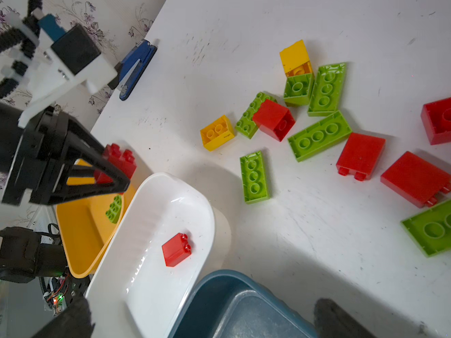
**Question:** Moving the hollow yellow brick at x=295, y=58 away from the photo's centre by pulling: which side is the puller on, left or right?
**Answer:** Right.

**Question:** Which half, bottom or top, does the hollow yellow brick at x=295, y=58 occupy after the frame is given a three-quarter turn anticlockwise?
**Answer:** Bottom.

**Question:** Does reaching the hollow yellow brick at x=295, y=58 with the camera take a longer move than reaching the red lego at x=413, y=177?
**Answer:** Yes.

